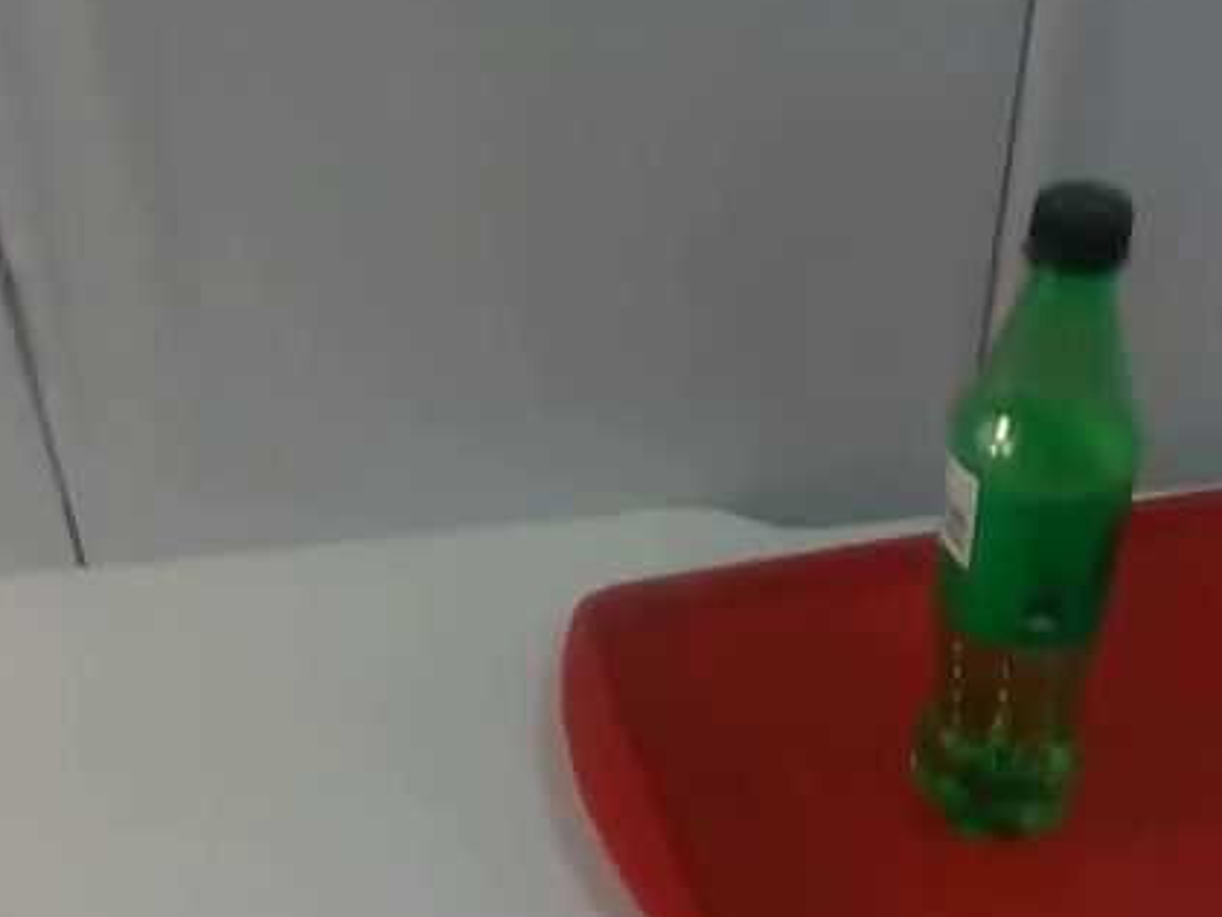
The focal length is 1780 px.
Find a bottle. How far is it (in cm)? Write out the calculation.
Position in the image: (1045, 426)
Edge pixels: (946, 499), (1123, 520)
Apparent size = sqrt((1123 - 946)^2 + (520 - 499)^2) = 178 px
Real size ≈ 5.5 cm
Distance = focal length * real size / apparent size = 1780 * 5.5 / 178 = 55.0 cm
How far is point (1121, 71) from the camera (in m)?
0.708
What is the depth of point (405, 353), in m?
0.713
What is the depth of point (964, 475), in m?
0.556
